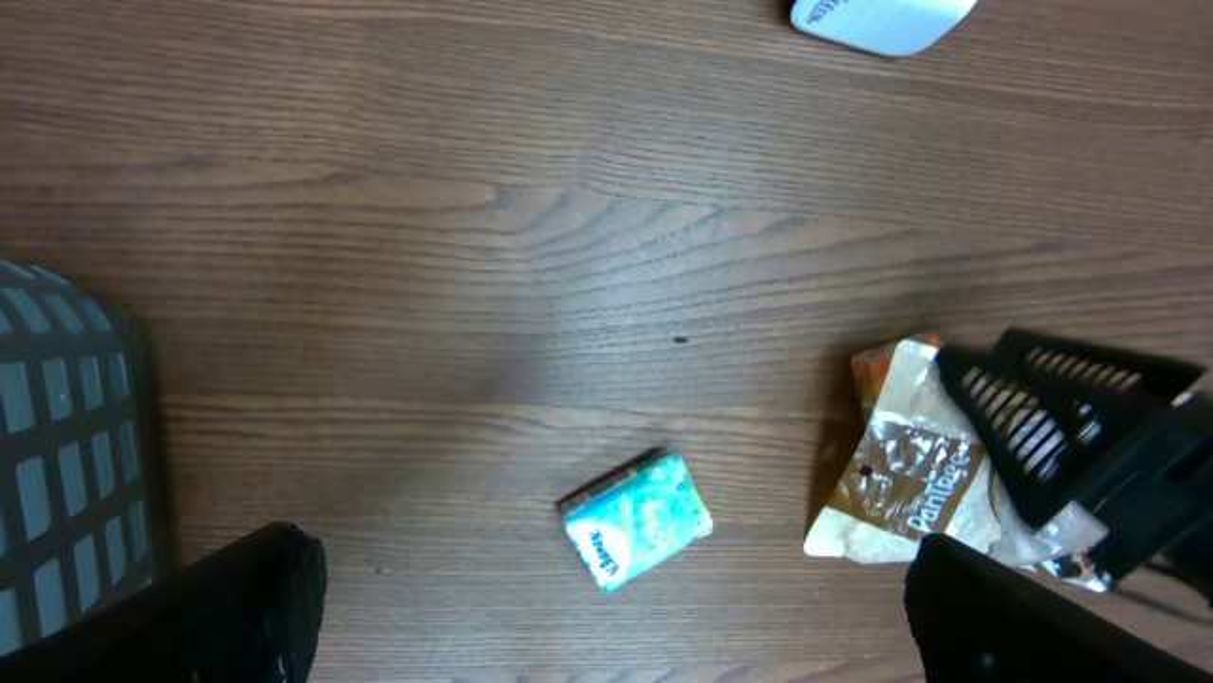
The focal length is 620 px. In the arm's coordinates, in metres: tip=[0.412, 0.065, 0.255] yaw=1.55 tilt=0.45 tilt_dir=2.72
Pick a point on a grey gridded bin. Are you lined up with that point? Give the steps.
Grey gridded bin: at (82, 503)
Where the gripper would land: (522, 383)
Offset right in the image ≈ -0.171 m
Offset up in the image ≈ -0.035 m
Image right, in the arm's axes = (cos(yaw), sin(yaw)) = (cos(1.55), sin(1.55)) = (0.021, 1.000)
Image up, in the arm's axes = (-sin(yaw), cos(yaw)) = (-1.000, 0.021)
Move = offset right · image right + offset up · image up = -0.171 · (0.021, 1.000) + (-0.035) · (-1.000, 0.021) = (0.031, -0.172) m
Target = tip + move = (0.412, 0.065) + (0.031, -0.172) = (0.443, -0.107) m
Length of the move = √(0.031² + (-0.172)²) = 0.175 m
Lined up (within 0.02 m)? 0.175 ≥ 0.02, so no
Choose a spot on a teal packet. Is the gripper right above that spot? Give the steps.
Teal packet: at (637, 515)
Where the gripper would land: (522, 383)
Offset right in the image ≈ 0.061 m
Offset up in the image ≈ -0.071 m
Image right, in the arm's axes = (cos(yaw), sin(yaw)) = (cos(1.55), sin(1.55)) = (0.021, 1.000)
Image up, in the arm's axes = (-sin(yaw), cos(yaw)) = (-1.000, 0.021)
Move = offset right · image right + offset up · image up = 0.061 · (0.021, 1.000) + (-0.071) · (-1.000, 0.021) = (0.072, 0.060) m
Target = tip + move = (0.412, 0.065) + (0.072, 0.060) = (0.484, 0.125) m
Length of the move = √(0.072² + 0.060²) = 0.094 m
Lined up (within 0.02 m)? 0.094 ≥ 0.02, so no
